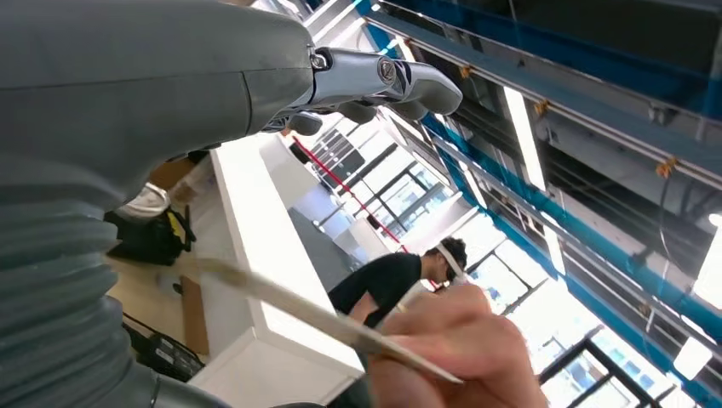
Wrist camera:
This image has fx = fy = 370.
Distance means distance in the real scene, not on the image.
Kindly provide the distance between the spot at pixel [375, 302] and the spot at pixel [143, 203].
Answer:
My estimate is 138.5 cm.
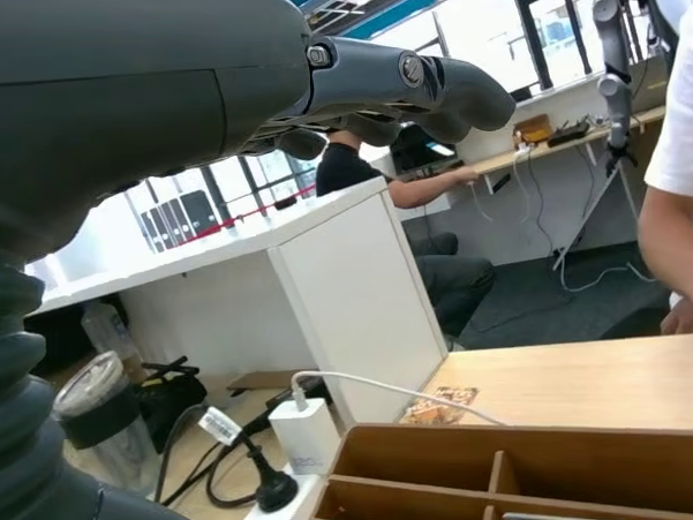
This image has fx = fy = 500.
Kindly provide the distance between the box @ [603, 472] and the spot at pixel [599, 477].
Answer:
My estimate is 0.5 cm.
